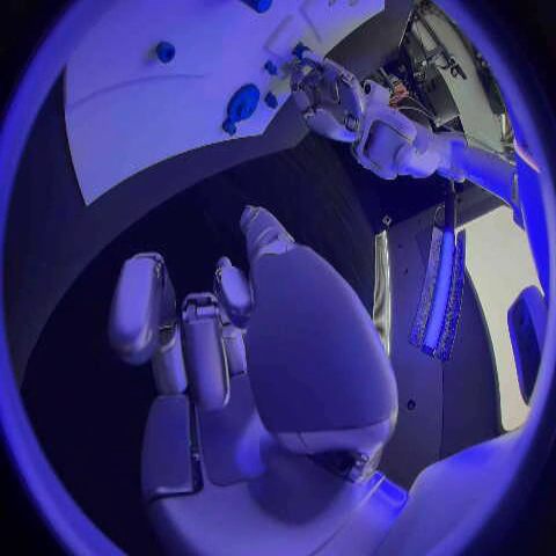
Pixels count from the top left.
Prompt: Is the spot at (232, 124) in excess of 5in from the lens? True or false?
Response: true

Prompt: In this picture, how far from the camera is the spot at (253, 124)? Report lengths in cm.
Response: Roughly 28.2cm.

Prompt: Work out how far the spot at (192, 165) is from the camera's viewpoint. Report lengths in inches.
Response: It's about 10.0in away.

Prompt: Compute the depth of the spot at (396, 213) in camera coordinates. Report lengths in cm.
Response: Somewhere near 241.0cm.

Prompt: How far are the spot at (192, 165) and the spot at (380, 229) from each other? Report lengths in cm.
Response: roughly 352.2cm

